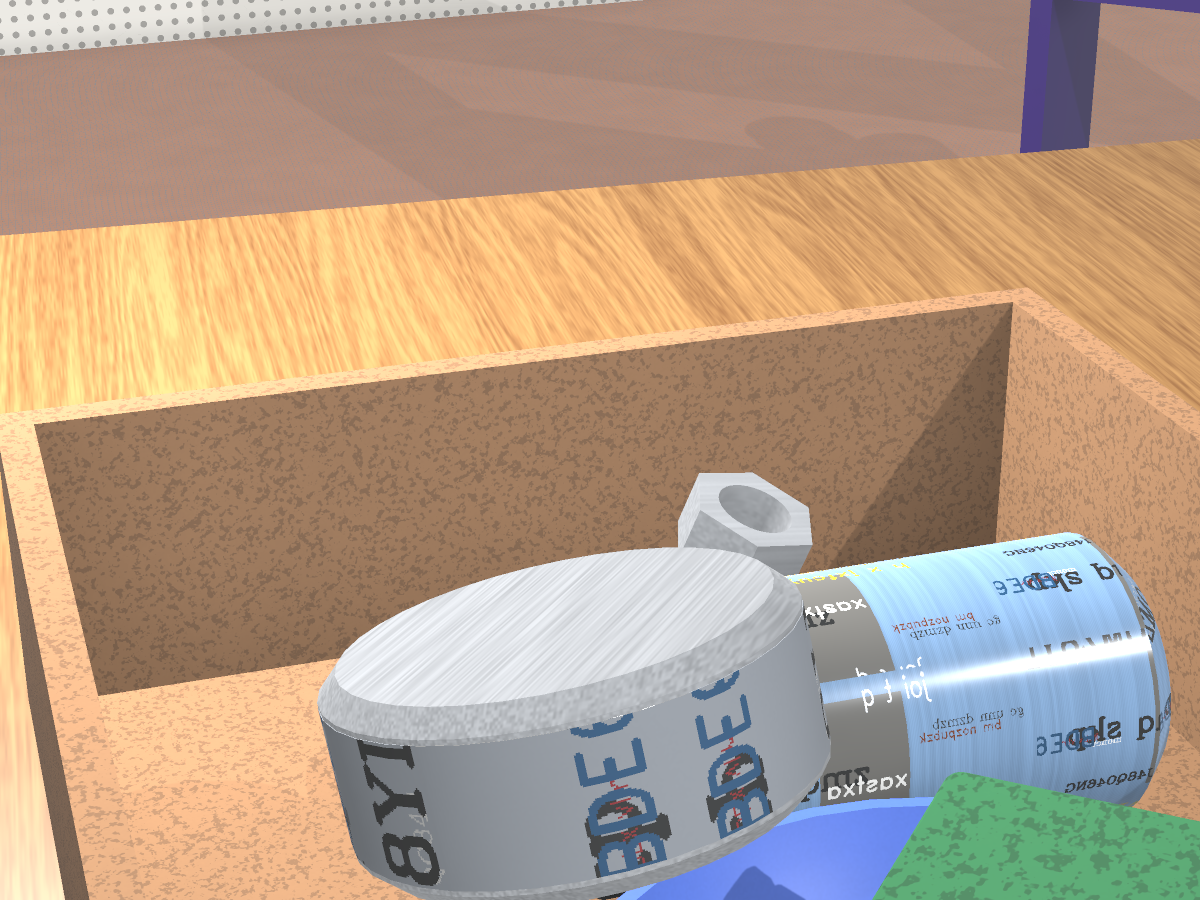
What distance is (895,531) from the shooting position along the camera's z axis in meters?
0.61

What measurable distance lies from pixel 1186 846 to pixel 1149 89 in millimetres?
3191

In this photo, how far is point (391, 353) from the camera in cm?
76.6

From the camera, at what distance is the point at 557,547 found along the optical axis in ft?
1.90

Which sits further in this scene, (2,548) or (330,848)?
(2,548)

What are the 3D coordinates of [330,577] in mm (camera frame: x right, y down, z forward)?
(-65, 31, 562)

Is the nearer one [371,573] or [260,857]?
[260,857]

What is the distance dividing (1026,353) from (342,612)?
0.600 ft

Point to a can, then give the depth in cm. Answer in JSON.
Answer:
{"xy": [577, 726], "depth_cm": 36.0}

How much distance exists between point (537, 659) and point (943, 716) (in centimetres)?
11.3

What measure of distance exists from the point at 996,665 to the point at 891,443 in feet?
0.45

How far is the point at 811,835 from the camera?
0.45 m

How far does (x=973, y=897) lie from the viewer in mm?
387

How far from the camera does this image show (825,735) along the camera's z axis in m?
0.40

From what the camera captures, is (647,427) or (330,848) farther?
(647,427)

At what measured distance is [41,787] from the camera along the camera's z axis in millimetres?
529

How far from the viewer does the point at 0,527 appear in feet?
2.13

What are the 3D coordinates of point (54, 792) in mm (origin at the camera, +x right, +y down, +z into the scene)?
(-107, 67, 459)
